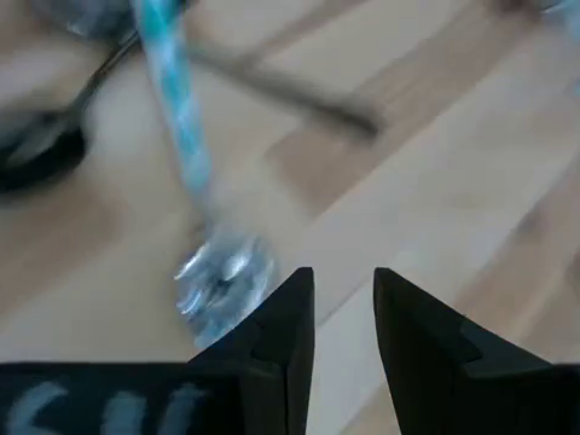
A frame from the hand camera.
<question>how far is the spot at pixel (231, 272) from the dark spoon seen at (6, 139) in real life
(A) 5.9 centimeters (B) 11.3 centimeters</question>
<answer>B</answer>
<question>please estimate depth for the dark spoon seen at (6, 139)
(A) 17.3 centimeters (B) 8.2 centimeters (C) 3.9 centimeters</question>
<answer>A</answer>
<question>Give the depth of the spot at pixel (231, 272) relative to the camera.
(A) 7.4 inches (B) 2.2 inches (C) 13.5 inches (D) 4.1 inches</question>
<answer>A</answer>
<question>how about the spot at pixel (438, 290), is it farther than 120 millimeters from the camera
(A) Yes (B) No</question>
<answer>A</answer>
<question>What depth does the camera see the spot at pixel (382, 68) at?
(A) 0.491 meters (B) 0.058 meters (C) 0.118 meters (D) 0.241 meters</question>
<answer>D</answer>
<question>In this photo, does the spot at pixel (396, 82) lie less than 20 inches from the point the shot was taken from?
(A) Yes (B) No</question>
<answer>A</answer>
